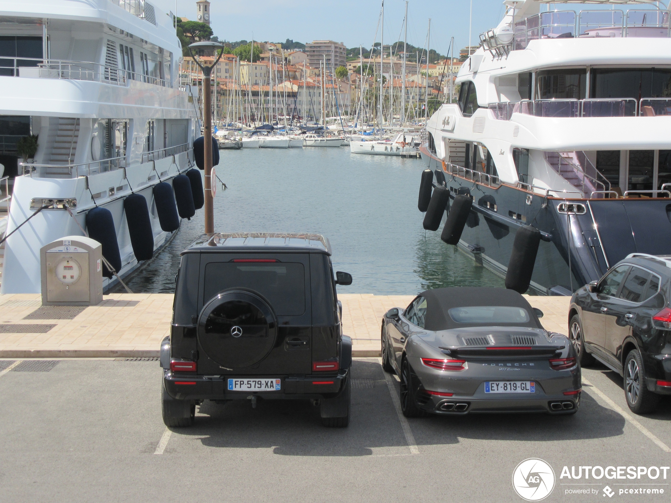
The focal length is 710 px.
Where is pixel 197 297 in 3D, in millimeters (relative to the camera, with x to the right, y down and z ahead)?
(-1201, 398, 6141)

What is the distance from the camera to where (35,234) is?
537 inches

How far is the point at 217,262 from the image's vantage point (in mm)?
6203

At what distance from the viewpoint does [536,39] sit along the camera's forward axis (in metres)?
17.5

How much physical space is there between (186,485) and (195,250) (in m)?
1.99

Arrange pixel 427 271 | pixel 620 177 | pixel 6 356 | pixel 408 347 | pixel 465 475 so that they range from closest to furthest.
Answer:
pixel 465 475, pixel 408 347, pixel 6 356, pixel 620 177, pixel 427 271

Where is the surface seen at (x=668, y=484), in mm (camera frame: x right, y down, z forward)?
(2611, 1830, 5531)

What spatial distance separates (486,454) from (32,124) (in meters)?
15.0

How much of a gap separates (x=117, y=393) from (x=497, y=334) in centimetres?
414

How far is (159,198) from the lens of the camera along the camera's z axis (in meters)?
19.8

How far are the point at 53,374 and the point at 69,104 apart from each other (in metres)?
7.81

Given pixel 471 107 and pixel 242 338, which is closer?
pixel 242 338

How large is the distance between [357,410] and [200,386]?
74.5 inches

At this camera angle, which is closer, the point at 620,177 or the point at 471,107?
the point at 620,177

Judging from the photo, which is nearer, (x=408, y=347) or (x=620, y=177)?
(x=408, y=347)

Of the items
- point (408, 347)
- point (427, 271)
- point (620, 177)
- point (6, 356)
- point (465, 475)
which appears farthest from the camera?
point (427, 271)

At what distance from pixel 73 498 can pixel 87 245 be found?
6587mm

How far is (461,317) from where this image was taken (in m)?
7.07

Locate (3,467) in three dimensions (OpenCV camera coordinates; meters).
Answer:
(-2.70, 1.75, 5.72)

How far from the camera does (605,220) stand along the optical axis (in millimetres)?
14336

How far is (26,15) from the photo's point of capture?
15.6 metres

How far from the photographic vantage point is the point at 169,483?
5.46m

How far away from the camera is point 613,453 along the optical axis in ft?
20.0
